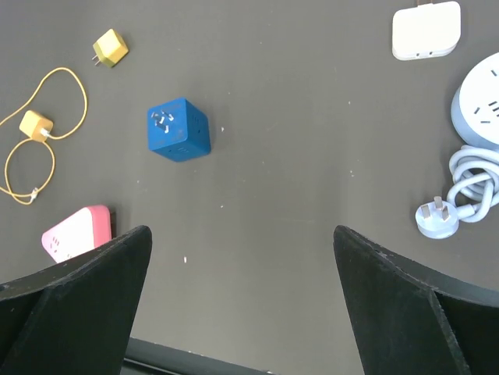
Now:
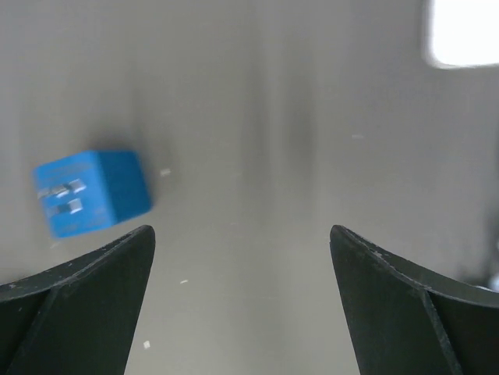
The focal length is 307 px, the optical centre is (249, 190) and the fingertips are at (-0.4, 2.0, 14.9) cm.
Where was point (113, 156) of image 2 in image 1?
[193, 107]
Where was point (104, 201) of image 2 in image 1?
[183, 125]
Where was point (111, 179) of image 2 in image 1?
[189, 117]
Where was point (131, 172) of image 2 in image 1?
[201, 123]
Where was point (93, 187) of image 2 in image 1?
[178, 118]
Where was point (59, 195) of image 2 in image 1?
[157, 122]
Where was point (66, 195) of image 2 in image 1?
[162, 122]
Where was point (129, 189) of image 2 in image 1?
[198, 130]
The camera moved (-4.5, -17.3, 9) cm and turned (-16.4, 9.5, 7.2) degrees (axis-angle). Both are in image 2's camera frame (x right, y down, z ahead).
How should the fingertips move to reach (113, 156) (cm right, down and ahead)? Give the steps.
In image 1: (193, 107)
Lens distortion: small
Corrected for the turn = (193, 107) rotated by (16.4, -9.5, -7.2) degrees = (108, 7)
Shift in y = 7 - 156 = -149 px
Pixels from centre = 7 - 190 = -183 px
Depth = (focal length * move down - pixels from centre * move ahead) / shift = (307 * (-17.3) - (-183) * 9) / (-149) = (-5311.1 - (-1647)) / (-149) = -3664.1 / (-149) = 24.6 cm
Right of the camera = (x - centre x) * depth / focal length = (113 - 249) * 24.6 / 307 = -10.9 cm
Down from the camera = (y - centre y) * depth / focal length = (156 - 190) * 24.6 / 307 = -2.7 cm
Offset = (right, down, depth) - fingertips = (-10.9, -2.7, 24.6) - (-0.4, 2.0, 14.9) = (-10.5, -4.7, 9.7) cm
Between the fingers? no
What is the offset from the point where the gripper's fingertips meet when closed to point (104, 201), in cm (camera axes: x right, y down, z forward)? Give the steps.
In image 1: (183, 125)
Lens distortion: small
Corrected for the turn = (183, 125) rotated by (16.4, -9.5, -7.2) degrees = (101, 32)
Shift in y = 32 - 201 = -169 px
Pixels from centre = 32 - 190 = -158 px
Depth = (focal length * move down - pixels from centre * move ahead) / shift = (307 * (-17.3) - (-158) * 9) / (-169) = (-5311.1 - (-1422)) / (-169) = -3889.1 / (-169) = 23.0 cm
Right of the camera = (x - centre x) * depth / focal length = (104 - 249) * 23.0 / 307 = -10.9 cm
Down from the camera = (y - centre y) * depth / focal length = (201 - 190) * 23.0 / 307 = 0.8 cm
Offset = (right, down, depth) - fingertips = (-10.9, 0.8, 23.0) - (-0.4, 2.0, 14.9) = (-10.5, -1.2, 8.1) cm
Between the fingers? no
